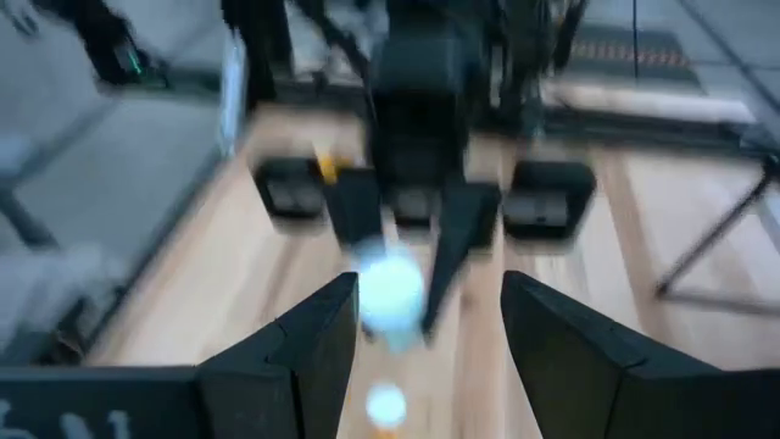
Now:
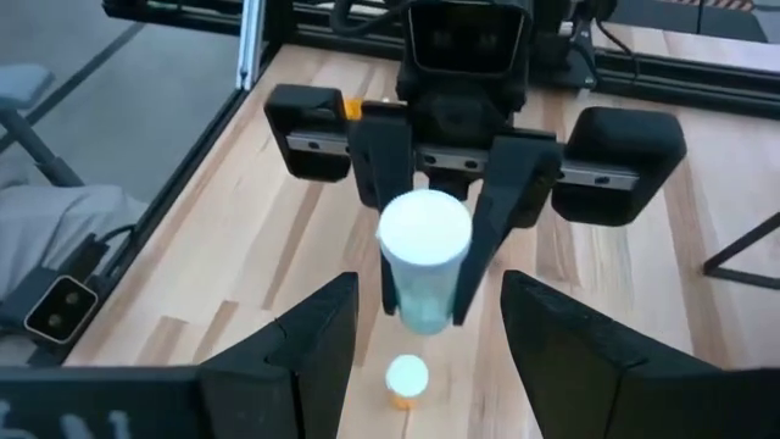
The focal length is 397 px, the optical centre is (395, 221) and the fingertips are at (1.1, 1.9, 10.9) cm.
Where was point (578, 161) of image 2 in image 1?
[519, 201]
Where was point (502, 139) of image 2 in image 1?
[453, 187]
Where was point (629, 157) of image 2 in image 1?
[557, 197]
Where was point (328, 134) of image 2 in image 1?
[306, 189]
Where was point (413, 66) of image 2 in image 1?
[377, 135]
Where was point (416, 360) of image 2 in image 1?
[391, 390]
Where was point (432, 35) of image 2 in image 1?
[391, 112]
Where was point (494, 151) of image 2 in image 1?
[447, 197]
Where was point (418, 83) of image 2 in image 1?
[383, 148]
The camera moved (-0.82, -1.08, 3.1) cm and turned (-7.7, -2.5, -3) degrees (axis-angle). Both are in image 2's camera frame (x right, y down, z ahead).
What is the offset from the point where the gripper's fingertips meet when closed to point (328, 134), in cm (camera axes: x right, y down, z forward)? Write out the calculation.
Match in image 1: (306, 189)
Lens distortion: small
Corrected for the turn = (306, 189) rotated by (7.7, 2.5, 3) degrees = (326, 131)
Disparity in y = 131 - 134 = -3 px, too small to triangulate
Depth ≈ 20.1 cm
Right of the camera = (x - centre x) · depth / focal length = (328 - 395) · 20.1 / 397 = -3.4 cm
Down from the camera = (y - centre y) · depth / focal length = (134 - 221) · 20.1 / 397 = -4.4 cm
Offset = (right, down, depth) - fingertips = (-3.4, -4.4, 20.1) - (1.1, 1.9, 10.9) = (-4.5, -6.3, 9.2) cm
Between the fingers? no
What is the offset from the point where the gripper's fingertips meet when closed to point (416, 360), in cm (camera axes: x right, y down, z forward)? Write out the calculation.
Match in image 1: (391, 390)
Lens distortion: small
Corrected for the turn = (391, 390) rotated by (7.7, 2.5, 3) degrees = (401, 330)
Disparity in y = 330 - 360 = -30 px
Pixels from centre = 330 - 221 = 109 px
Depth = (focal length · move down - pixels from centre · move ahead) / disparity = (397 · (-1.08) - 109 · 3.1) / (-30) = (-428.76 - 337.9) / (-30) = -766.66 / (-30) = 25.6 cm
Right of the camera = (x - centre x) · depth / focal length = (416 - 395) · 25.6 / 397 = 1.4 cm
Down from the camera = (y - centre y) · depth / focal length = (360 - 221) · 25.6 / 397 = 9.0 cm
Offset = (right, down, depth) - fingertips = (1.4, 9.0, 25.6) - (1.1, 1.9, 10.9) = (0.3, 7.1, 14.7) cm
Between the fingers? no
